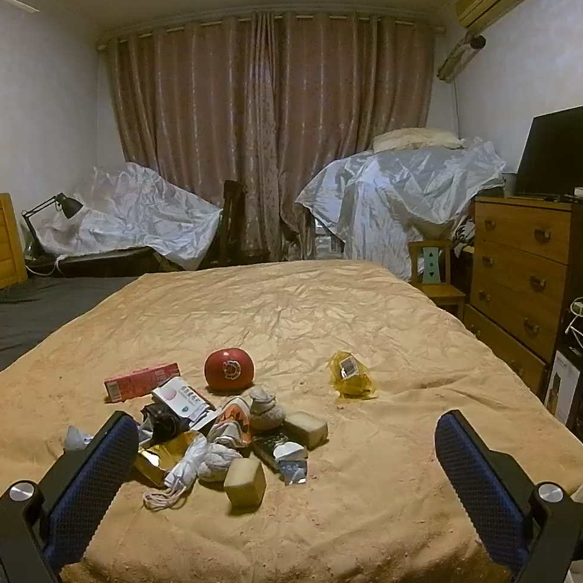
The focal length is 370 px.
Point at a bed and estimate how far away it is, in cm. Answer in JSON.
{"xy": [346, 319], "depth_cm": 89.1}
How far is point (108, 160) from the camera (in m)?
2.611
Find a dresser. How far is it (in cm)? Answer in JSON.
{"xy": [523, 272], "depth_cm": 129.7}
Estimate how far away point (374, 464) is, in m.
0.392
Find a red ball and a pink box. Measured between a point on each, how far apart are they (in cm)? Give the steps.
Red ball: pixel (229, 370), depth ≈ 56.0 cm
Pink box: pixel (140, 381), depth ≈ 56.2 cm
Offset across the image ≈ 15.4 cm
Depth offset = 56.2 - 56.0 = 0.2 cm
Distance = √(offset across the image² + depth offset²) = √(15.4² + 0.2²) = 15.4 cm
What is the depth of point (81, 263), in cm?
174.5
